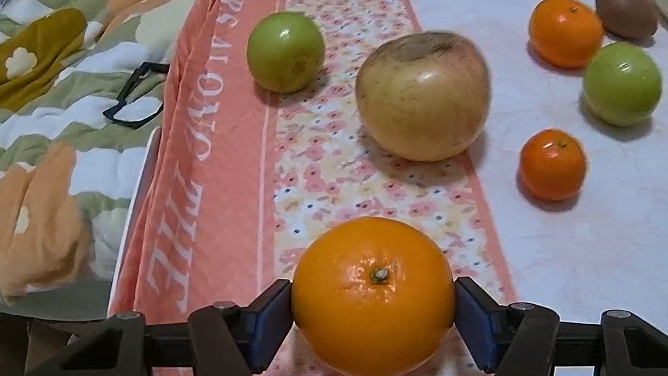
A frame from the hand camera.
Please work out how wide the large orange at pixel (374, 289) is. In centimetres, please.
Something like 5.3 centimetres.
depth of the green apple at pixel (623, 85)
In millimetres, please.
231 millimetres, roughly.
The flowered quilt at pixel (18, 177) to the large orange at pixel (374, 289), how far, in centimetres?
Straight line: 65.2 centimetres.
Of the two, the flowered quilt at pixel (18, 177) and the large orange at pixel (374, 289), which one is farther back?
It would be the flowered quilt.
